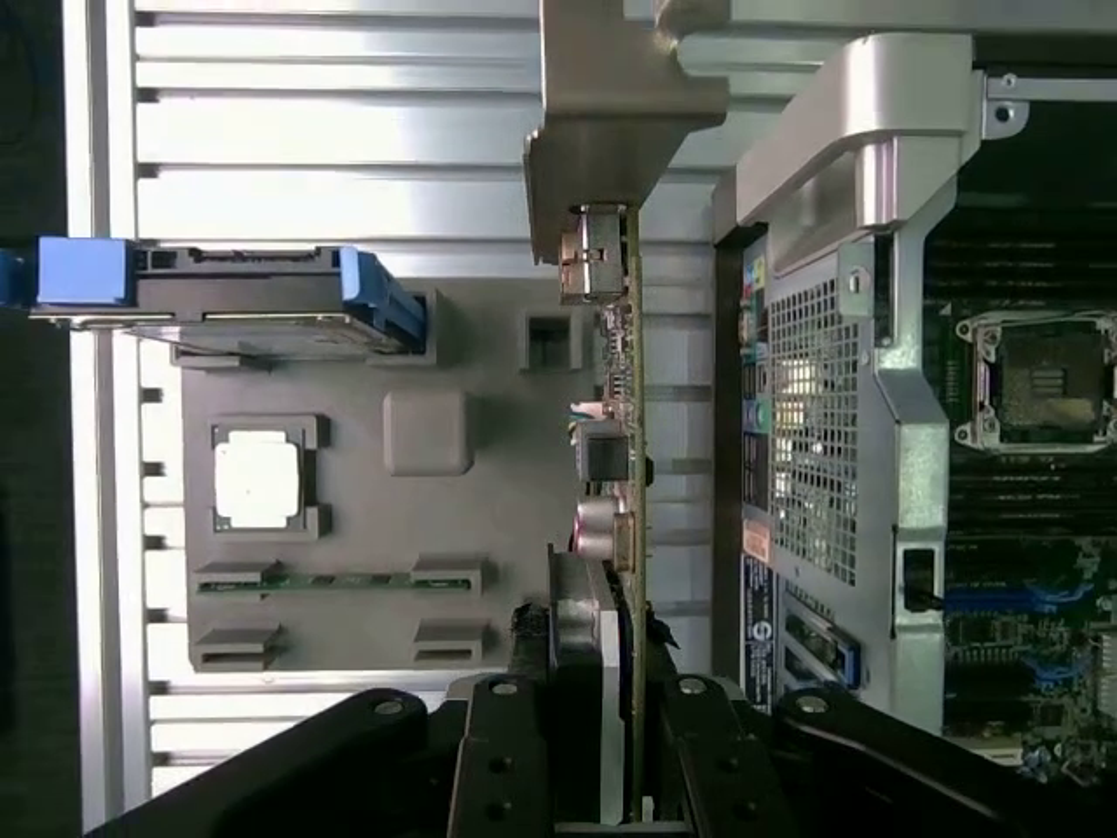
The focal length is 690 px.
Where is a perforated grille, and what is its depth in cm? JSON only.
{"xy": [812, 339], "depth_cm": 27.8}
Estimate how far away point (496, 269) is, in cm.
37.5
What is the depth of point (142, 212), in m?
0.37
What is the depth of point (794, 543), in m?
0.30
